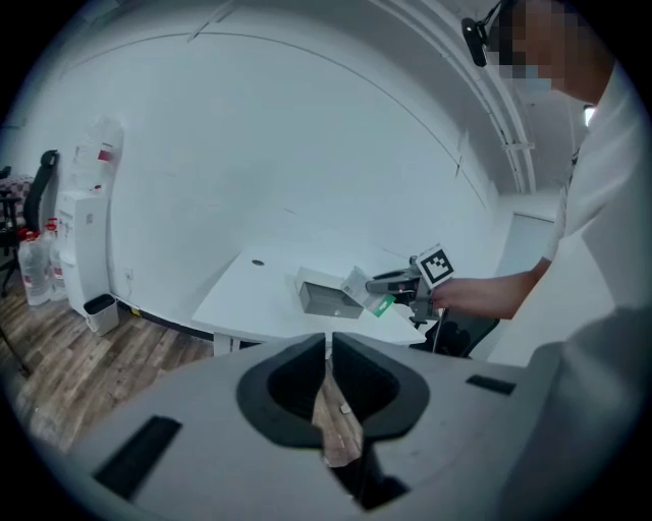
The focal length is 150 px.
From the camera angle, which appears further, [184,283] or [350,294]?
[184,283]

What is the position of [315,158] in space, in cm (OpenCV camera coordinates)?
(-7.0, -57.8, 79.1)

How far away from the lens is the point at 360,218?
97.6cm

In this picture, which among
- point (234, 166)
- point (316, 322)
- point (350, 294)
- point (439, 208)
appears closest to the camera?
point (350, 294)

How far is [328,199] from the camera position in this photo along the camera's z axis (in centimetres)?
88.3

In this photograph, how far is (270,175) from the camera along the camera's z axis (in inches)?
29.56

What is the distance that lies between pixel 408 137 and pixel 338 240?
0.965 metres

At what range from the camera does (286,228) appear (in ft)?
2.821

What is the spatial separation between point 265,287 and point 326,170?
72.3 cm

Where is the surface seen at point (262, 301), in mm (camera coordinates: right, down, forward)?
(-214, 143, 474)

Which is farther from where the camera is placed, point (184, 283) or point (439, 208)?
point (439, 208)

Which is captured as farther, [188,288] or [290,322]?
[188,288]

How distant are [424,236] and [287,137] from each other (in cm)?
126.3

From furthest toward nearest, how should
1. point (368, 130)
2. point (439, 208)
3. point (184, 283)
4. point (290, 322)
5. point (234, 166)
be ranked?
point (439, 208) → point (368, 130) → point (184, 283) → point (234, 166) → point (290, 322)

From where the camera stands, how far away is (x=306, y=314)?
0.500 metres

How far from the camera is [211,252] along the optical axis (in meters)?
0.764

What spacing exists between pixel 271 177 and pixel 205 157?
396 mm

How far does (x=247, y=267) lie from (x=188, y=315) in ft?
2.211

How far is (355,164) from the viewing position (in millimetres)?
864

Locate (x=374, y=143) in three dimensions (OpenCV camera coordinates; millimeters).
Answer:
(310, -760, 857)

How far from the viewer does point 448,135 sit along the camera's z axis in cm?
100.8

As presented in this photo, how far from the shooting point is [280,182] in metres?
0.779

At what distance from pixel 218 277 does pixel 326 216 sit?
754mm
